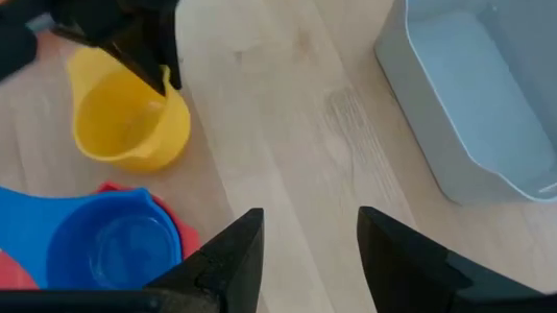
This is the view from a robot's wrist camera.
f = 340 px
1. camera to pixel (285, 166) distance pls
28.4 centimetres
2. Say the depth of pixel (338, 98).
30.7 centimetres
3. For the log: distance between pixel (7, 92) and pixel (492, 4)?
43.9 centimetres
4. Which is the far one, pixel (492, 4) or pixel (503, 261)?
pixel (492, 4)
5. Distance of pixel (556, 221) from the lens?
29.9 centimetres
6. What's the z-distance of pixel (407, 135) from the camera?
30.5 centimetres
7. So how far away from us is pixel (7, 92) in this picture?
27.3 centimetres
